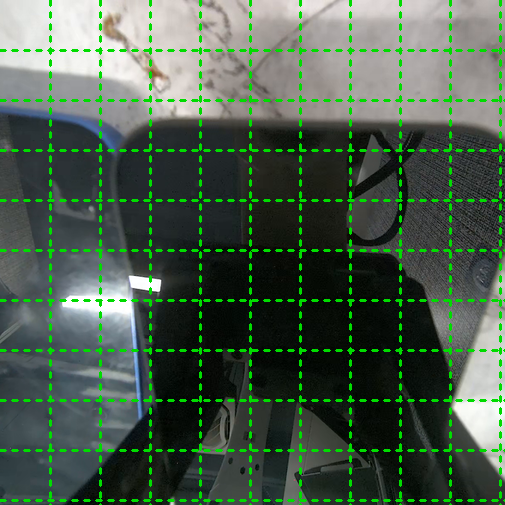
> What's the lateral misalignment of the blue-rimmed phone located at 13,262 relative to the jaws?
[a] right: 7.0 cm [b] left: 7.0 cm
b
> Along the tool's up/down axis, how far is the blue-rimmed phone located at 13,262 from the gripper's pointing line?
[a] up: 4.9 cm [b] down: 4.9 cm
a
